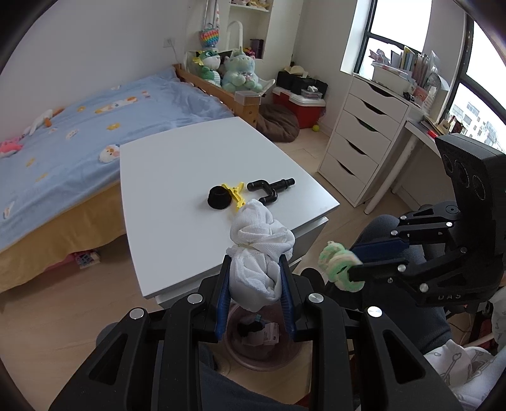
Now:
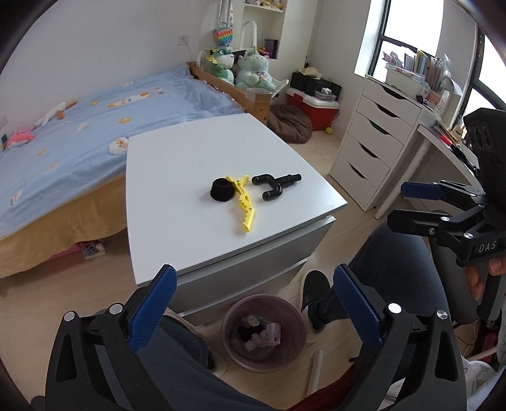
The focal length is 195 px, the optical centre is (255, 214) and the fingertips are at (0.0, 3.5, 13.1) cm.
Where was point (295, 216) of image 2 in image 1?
[291, 219]
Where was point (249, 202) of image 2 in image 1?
[245, 209]
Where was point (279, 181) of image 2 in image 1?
[274, 187]
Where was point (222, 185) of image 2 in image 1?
[219, 192]
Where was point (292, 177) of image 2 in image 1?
[286, 182]
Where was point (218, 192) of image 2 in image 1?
[215, 200]
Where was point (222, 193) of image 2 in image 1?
[220, 201]
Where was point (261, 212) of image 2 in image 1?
[258, 218]
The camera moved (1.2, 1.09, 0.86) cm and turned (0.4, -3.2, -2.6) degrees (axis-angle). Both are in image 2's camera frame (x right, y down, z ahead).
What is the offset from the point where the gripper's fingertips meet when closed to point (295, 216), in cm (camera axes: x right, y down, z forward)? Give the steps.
Same point in image 1: (291, 219)
Lens distortion: small
Without the rotation = (291, 219) rotated by (-0.4, 3.2, 2.6) degrees = (302, 222)
Disparity in x = 302 - 295 = 7 px, too small to triangulate
Depth ≈ 28.3 cm
Right of the camera ≈ 6.0 cm
Down from the camera ≈ 0.2 cm
Offset = (right, down, depth) - fingertips = (6.0, 0.2, 28.3) - (0.0, 3.5, 13.1) = (6.0, -3.3, 15.2) cm
Would the fingertips close on that exact spot? no
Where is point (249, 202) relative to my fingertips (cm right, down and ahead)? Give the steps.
Same point in image 1: (245, 209)
Lens distortion: small
Without the rotation = (245, 209) rotated by (-0.4, 3.2, 2.6) degrees = (256, 210)
Disparity in y = 210 - 202 = 8 px, too small to triangulate
Depth ≈ 27.6 cm
Right of the camera = (x - centre x) · depth / focal length = (249 - 255) · 27.6 / 195 = -0.8 cm
Down from the camera = (y - centre y) · depth / focal length = (202 - 214) · 27.6 / 195 = -1.7 cm
Offset = (right, down, depth) - fingertips = (-0.8, -1.7, 27.6) - (0.0, 3.5, 13.1) = (-0.8, -5.2, 14.5) cm
Would the fingertips close on that exact spot? no
